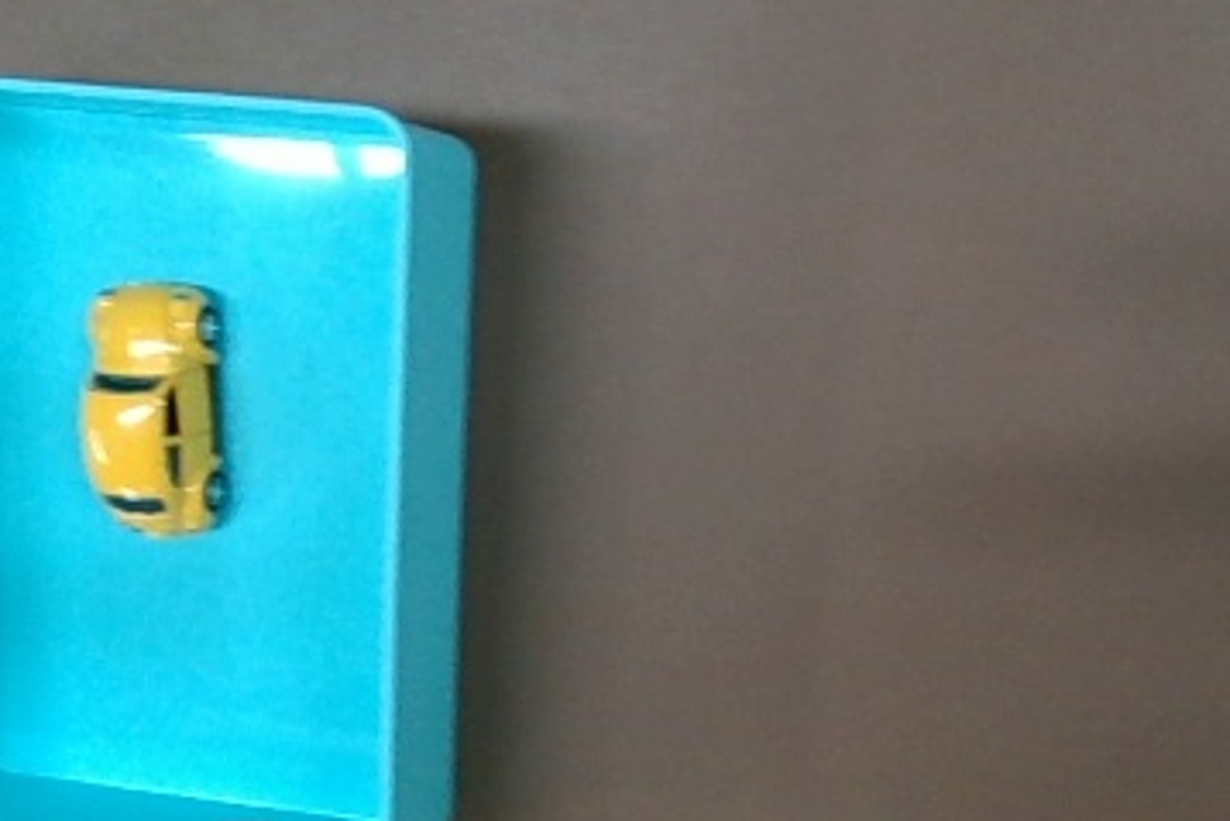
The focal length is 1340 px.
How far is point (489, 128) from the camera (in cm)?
52.1
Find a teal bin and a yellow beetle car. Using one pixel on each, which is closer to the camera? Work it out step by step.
Teal bin: at (25, 695), depth: about 59.6 cm
Yellow beetle car: at (152, 462), depth: about 53.1 cm
Compare the depths: 53.1 < 59.6
Closer: yellow beetle car
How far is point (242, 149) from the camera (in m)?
0.536
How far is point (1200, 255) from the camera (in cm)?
50.5
